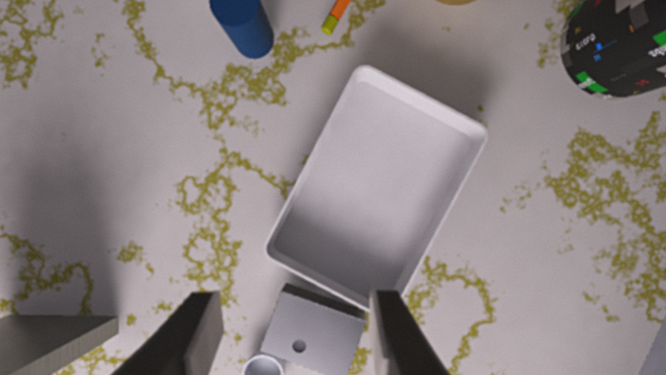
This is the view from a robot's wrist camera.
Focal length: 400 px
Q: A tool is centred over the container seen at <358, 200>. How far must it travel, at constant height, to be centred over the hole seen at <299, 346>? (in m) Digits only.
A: 0.118
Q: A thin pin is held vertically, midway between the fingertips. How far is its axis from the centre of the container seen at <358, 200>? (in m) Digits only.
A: 0.054
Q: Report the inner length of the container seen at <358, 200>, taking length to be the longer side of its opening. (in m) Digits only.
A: 0.143
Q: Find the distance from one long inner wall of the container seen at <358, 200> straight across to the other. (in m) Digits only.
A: 0.097
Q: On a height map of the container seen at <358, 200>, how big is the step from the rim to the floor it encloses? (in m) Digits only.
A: 0.031
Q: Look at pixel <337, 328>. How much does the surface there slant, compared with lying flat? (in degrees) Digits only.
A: 0
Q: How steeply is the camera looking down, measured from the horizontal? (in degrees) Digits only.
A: 88
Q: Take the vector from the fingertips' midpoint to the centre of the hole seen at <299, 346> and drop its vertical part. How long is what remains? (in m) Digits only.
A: 0.069
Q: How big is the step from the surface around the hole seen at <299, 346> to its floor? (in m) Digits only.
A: 0.004
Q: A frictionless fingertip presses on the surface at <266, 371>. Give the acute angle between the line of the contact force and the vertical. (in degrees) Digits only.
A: 0
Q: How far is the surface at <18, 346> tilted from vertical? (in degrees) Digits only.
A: 0
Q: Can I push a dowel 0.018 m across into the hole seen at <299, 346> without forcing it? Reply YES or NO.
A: NO
